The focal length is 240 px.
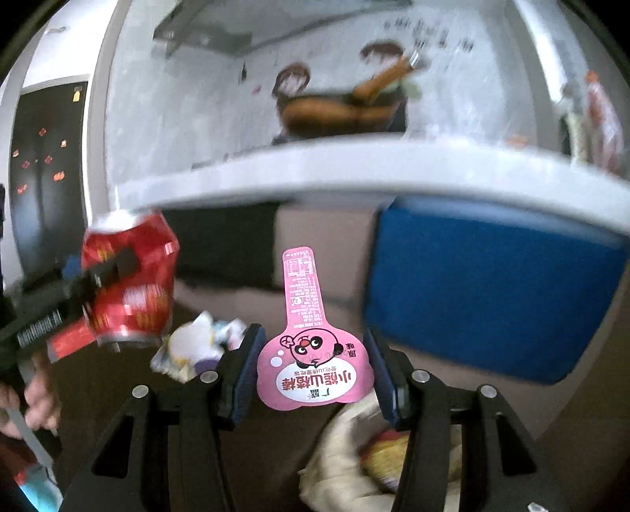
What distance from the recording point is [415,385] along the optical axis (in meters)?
0.071

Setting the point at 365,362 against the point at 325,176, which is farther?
the point at 325,176

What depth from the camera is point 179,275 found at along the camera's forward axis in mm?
535

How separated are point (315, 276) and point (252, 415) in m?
0.283

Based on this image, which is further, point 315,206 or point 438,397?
point 315,206

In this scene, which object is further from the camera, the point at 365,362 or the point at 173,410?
the point at 365,362

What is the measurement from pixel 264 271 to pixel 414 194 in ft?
0.835

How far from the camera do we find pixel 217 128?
1023 mm

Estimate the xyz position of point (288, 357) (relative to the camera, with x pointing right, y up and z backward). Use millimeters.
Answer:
(-11, -40, -103)

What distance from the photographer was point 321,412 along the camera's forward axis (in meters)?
0.309

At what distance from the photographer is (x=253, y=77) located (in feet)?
2.806

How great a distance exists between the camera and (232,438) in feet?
0.846

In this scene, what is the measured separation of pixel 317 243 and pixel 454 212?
186 mm

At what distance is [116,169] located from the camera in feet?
2.135

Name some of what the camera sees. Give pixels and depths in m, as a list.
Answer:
- blue cushion [492,292]: 0.226 m
- pink paddle-shaped wrapper [311,354]: 0.103 m
- trash bag [354,465]: 0.207 m

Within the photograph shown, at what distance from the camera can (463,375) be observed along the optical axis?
0.924 ft

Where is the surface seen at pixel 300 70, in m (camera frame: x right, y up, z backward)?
(-0.054, 0.801, -0.751)

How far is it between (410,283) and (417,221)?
0.248 ft
